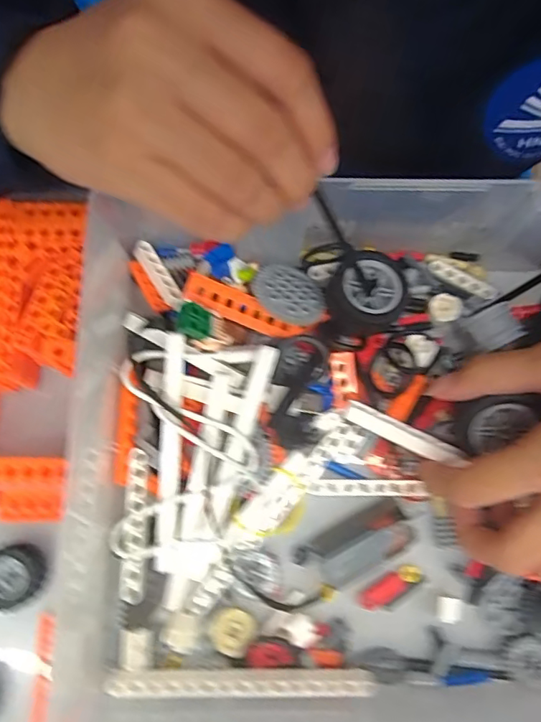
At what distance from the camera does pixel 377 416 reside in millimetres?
259

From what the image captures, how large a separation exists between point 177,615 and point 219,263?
177 mm

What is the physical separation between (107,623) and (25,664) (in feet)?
0.167

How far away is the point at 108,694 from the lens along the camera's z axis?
234mm

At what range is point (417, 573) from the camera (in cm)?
25.9

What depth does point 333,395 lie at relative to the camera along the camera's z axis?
0.275 m

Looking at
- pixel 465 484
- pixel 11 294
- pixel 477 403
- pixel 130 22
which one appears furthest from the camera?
pixel 11 294

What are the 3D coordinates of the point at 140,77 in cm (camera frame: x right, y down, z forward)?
(-4.1, -9.0, 16.4)

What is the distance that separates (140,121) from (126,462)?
163 millimetres

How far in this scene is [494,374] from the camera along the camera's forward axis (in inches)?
9.15

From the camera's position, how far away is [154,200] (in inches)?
7.15

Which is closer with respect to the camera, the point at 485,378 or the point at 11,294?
the point at 485,378

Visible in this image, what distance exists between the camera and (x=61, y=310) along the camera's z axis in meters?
0.263

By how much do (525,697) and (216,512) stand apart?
0.168 metres

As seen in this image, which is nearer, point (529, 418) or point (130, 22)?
point (130, 22)

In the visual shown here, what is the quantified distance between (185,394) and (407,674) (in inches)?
6.80

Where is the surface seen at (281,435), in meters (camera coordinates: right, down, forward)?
(0.006, 0.038, 0.263)

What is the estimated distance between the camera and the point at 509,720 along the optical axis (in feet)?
0.780

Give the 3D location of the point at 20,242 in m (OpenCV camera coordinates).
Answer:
(-0.131, -0.062, 0.271)

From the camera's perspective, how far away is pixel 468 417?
243 mm

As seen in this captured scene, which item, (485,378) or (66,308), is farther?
(66,308)

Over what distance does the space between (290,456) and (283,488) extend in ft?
0.054

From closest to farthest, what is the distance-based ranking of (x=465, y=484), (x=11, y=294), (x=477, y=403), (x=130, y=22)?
(x=130, y=22)
(x=465, y=484)
(x=477, y=403)
(x=11, y=294)
